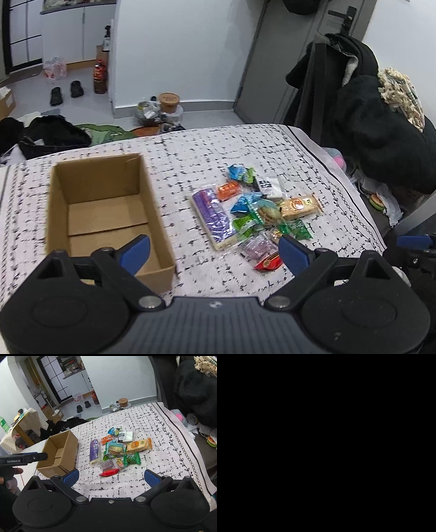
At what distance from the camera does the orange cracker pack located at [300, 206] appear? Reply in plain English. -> About 42.1 centimetres.
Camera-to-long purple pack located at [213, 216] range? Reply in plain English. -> About 36.8 centimetres from the camera.
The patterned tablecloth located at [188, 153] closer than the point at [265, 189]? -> no
